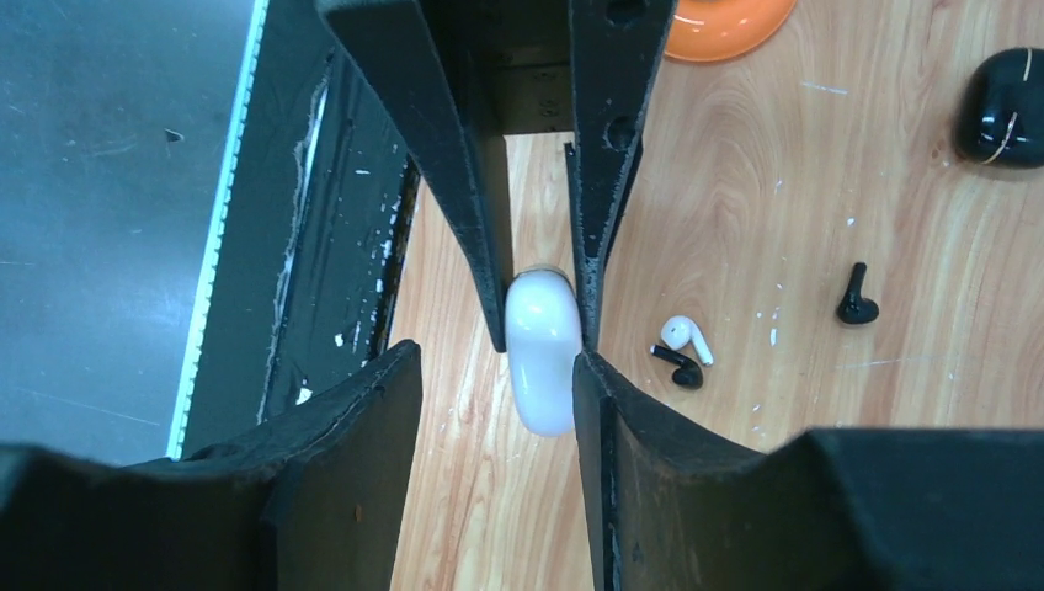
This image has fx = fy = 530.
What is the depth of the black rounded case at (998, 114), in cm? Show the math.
Physical span ~ 5.1 cm
Endpoints: (998, 53), (998, 165)
Apparent span = 165 - 53 = 112 px
Distance from the camera = focal length * physical span / apparent span = 530 * 5.1 / 112 = 24.1 cm
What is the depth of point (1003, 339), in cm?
25.3
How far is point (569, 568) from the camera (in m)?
0.294
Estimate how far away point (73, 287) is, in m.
0.369
